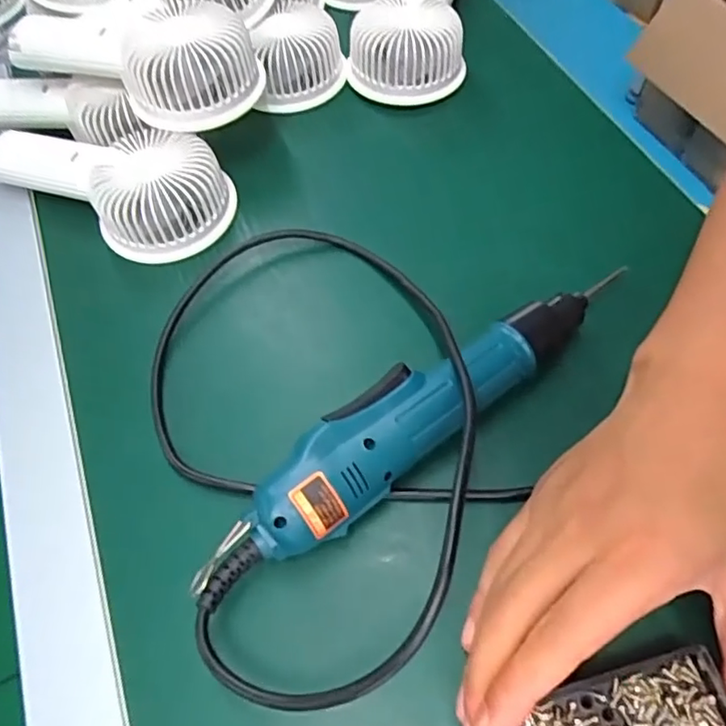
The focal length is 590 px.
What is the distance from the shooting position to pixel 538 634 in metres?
0.22

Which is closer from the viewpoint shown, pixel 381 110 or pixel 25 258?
pixel 25 258

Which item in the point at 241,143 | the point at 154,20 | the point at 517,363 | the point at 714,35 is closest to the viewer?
the point at 517,363

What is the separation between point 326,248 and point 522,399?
151mm

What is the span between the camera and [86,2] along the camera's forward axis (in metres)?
0.42

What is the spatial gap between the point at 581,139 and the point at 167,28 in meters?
0.30

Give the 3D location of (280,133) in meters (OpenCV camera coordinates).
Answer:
(-0.060, -0.167, 0.427)

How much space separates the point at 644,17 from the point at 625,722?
1.90m

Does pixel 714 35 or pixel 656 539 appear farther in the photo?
pixel 714 35

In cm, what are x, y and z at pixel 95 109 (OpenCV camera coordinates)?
(-17.8, -16.9, 38.8)

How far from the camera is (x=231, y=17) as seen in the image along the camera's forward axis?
0.37m

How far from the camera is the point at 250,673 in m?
0.26

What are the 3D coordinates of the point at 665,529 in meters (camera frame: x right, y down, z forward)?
(0.111, 0.061, 0.222)

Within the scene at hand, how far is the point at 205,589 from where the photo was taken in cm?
25.1

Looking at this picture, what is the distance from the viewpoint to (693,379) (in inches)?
10.06

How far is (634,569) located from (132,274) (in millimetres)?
320

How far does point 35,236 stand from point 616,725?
41.4 centimetres

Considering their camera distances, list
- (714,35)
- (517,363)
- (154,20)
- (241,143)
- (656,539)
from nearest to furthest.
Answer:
(656,539), (517,363), (154,20), (241,143), (714,35)

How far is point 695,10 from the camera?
117.8 centimetres

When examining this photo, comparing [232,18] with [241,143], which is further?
[241,143]

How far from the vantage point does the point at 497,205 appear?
459mm

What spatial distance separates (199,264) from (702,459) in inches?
11.45

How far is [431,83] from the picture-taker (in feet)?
1.40
